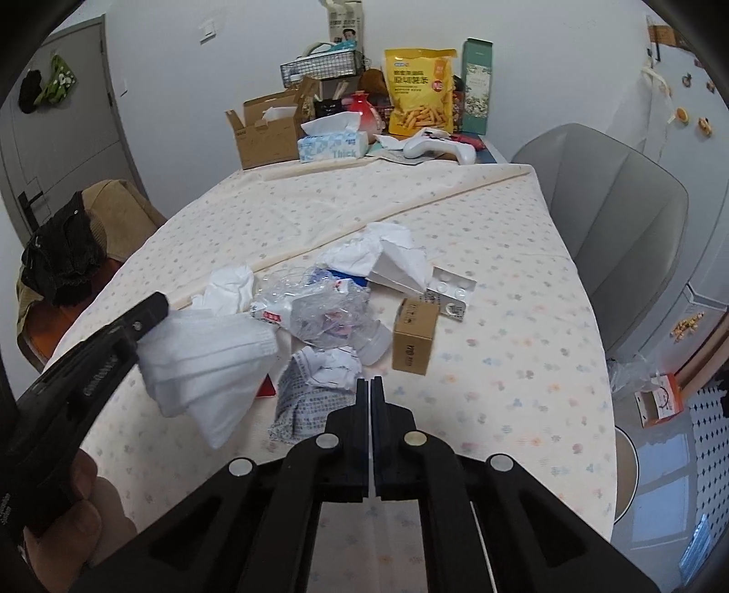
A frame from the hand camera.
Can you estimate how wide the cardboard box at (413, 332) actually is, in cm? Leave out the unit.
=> 2.5
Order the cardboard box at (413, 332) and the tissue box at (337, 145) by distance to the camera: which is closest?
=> cardboard box
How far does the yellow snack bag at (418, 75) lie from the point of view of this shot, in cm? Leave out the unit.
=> 55.4
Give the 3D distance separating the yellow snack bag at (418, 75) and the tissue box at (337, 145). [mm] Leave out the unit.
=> 374
